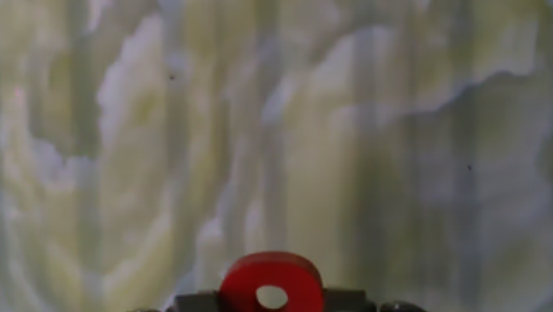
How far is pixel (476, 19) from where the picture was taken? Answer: 30.1 cm
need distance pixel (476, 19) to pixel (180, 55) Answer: 11.9 cm
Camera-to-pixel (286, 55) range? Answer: 30.7 cm
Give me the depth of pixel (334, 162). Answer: 31.2 cm
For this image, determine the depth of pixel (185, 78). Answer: 31.0 cm
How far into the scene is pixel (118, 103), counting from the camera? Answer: 31.3 cm
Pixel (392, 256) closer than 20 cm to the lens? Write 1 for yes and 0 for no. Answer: 0
